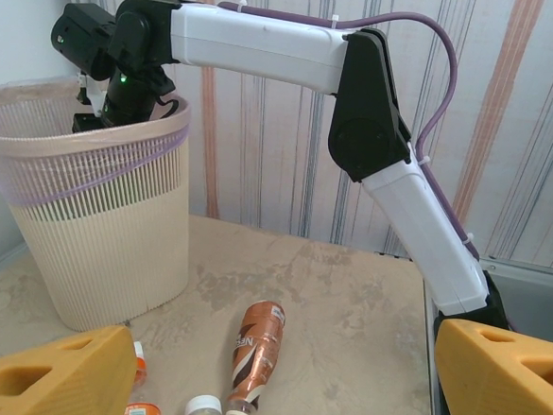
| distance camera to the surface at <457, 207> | 708 mm |
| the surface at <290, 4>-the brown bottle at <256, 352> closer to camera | the brown bottle at <256, 352> |
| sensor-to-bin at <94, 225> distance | 442 mm |
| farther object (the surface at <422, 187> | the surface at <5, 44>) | the surface at <5, 44> |
